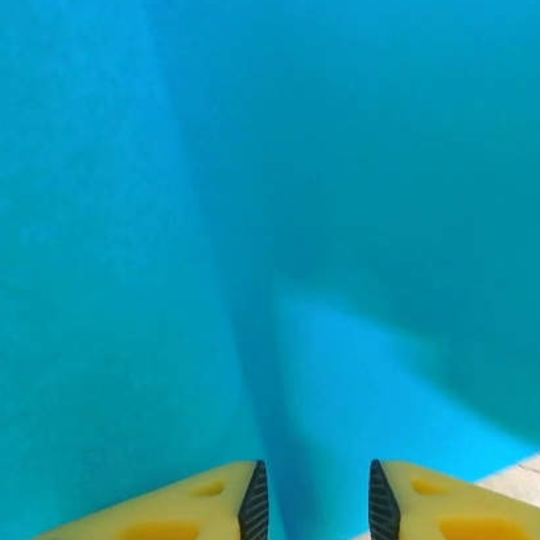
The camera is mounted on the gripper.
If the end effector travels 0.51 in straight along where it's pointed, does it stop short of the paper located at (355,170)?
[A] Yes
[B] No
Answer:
A
